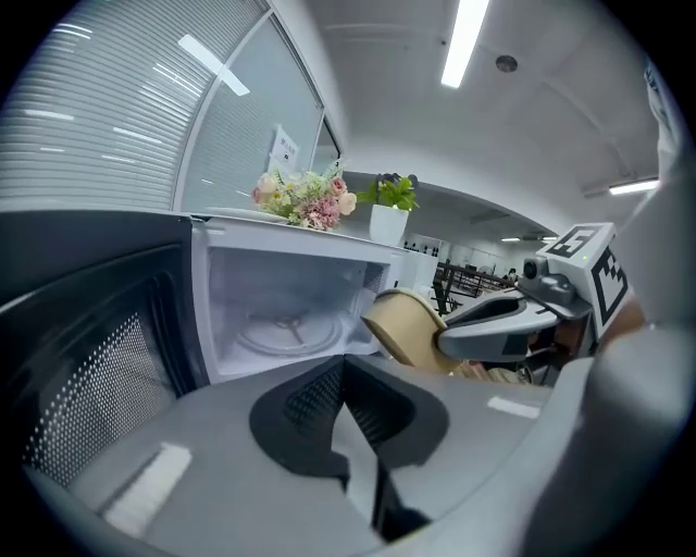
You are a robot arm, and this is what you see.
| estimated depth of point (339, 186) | 26.3 cm. |
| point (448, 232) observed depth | 342.7 cm. |
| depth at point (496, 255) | 319.1 cm. |
